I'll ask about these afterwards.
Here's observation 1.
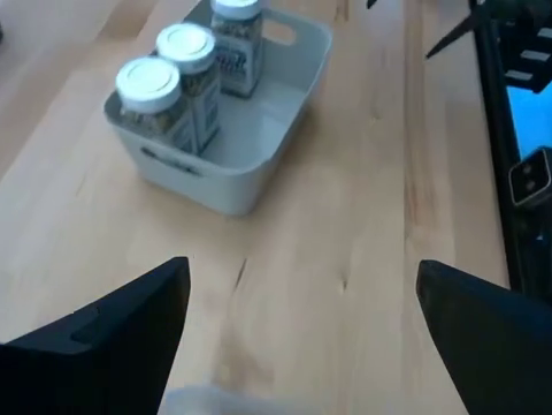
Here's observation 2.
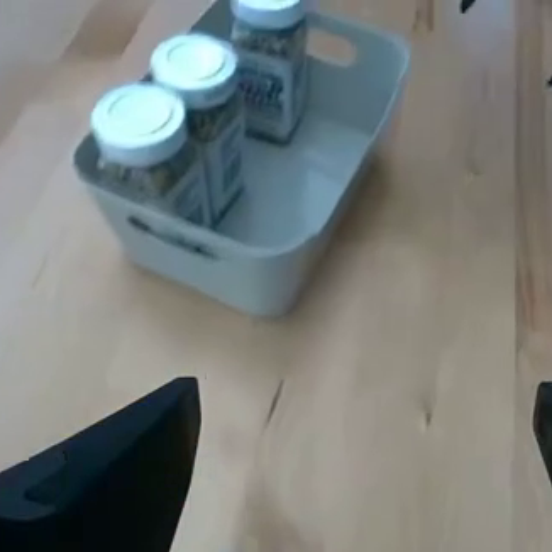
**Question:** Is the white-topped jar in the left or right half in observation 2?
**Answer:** Left

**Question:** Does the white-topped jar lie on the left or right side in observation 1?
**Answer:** Left

